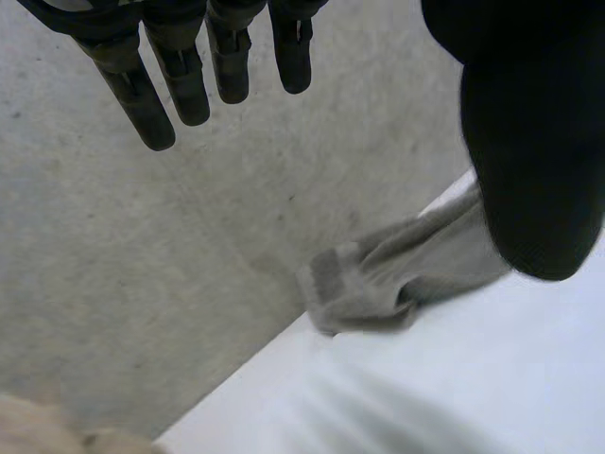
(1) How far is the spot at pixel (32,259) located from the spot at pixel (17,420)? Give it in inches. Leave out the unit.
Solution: 13.1
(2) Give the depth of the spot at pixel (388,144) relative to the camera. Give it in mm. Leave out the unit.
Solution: 722
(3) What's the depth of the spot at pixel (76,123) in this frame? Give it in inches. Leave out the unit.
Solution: 21.3
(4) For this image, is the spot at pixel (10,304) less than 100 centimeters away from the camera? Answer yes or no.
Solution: yes
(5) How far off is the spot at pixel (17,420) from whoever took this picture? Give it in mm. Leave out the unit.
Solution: 240
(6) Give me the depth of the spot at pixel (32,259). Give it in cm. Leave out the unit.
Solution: 50.5
